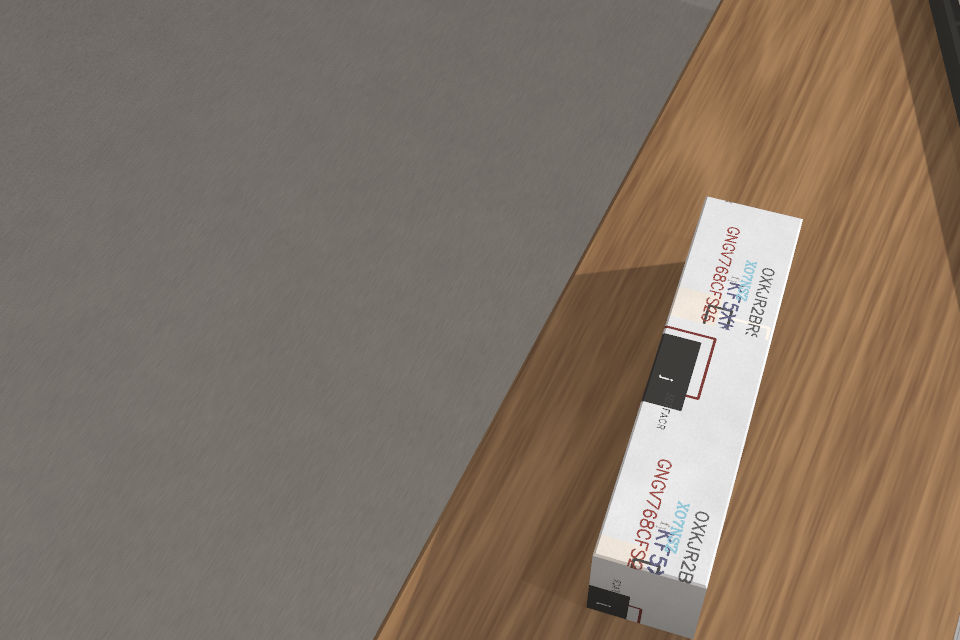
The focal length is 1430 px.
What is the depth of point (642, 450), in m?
0.522
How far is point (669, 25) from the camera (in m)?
2.073
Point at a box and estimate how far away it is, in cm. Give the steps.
Pixel: (693, 420)
Opposite edges: (641, 401), (747, 429)
Size in the image = √((747 − 641)² + (429 − 401)²) = 110 px
Physical size ≈ 4.0 cm
Distance from the camera = focal length × physical size / size in the image = 1430 × 4.0 / 110 = 52.0 cm
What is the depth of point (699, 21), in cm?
207.8
